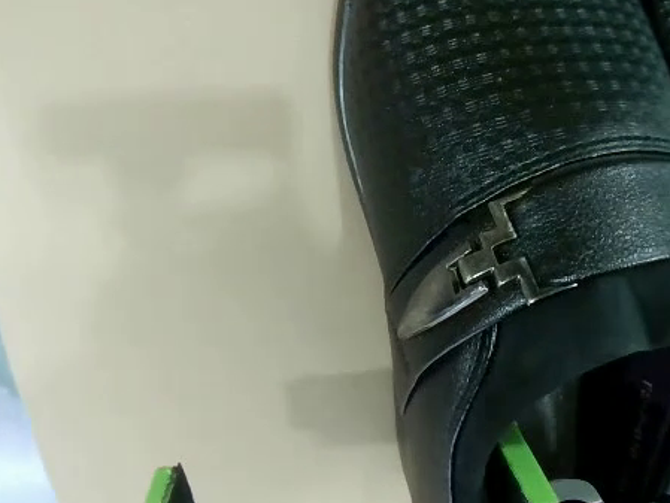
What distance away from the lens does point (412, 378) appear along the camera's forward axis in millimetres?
127

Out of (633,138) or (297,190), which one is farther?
(297,190)

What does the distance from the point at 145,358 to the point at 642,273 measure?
0.504 feet

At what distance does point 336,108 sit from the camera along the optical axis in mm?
165

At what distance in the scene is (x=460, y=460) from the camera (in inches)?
4.37

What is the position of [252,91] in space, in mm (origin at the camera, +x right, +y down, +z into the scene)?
(-25, -50, 161)

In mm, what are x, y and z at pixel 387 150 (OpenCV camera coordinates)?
(14, -27, 139)

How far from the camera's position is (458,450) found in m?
0.111

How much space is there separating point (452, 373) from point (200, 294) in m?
0.093

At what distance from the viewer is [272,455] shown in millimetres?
193

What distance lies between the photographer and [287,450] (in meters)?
0.193

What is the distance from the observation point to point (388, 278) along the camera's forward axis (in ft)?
0.471

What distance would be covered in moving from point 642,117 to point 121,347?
0.171 meters

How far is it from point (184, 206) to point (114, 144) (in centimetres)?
3.0

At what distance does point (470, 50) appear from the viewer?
4.77 inches

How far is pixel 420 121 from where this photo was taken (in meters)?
0.129

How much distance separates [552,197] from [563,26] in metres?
0.046

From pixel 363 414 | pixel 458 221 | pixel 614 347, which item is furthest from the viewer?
pixel 363 414

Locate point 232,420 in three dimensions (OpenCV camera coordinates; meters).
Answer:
(-0.037, 0.061, 0.186)

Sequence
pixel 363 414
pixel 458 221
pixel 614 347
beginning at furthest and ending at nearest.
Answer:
pixel 363 414, pixel 458 221, pixel 614 347

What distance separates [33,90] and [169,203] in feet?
0.195

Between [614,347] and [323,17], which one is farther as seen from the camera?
[323,17]

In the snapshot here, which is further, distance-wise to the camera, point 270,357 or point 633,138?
point 270,357
